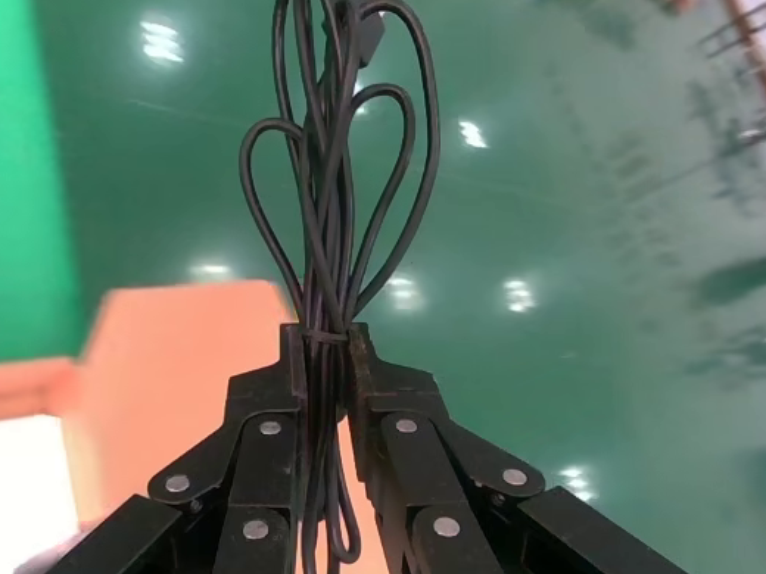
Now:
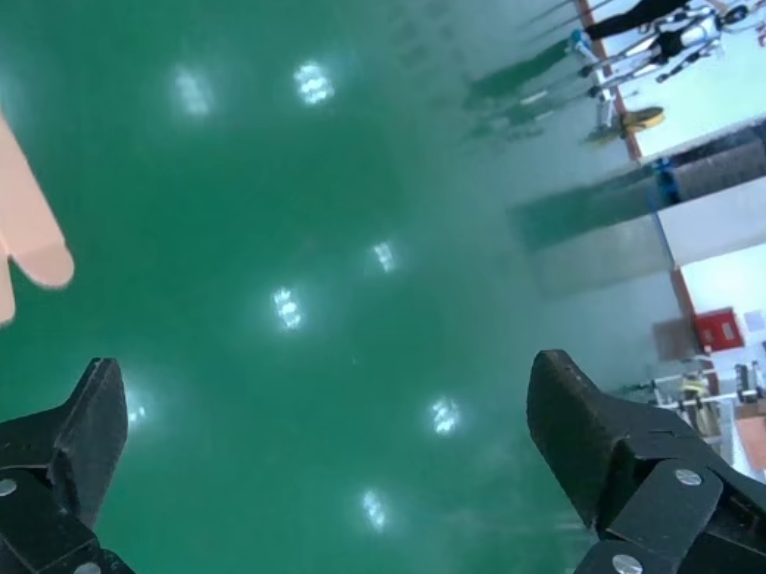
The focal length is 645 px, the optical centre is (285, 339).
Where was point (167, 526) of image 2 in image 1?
out of view
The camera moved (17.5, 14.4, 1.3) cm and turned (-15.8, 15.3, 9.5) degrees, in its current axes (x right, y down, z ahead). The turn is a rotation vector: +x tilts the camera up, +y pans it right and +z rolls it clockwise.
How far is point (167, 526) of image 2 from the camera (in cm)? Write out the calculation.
Match in image 1: out of view, so can't triangulate
Estimated depth: about 55.9 cm
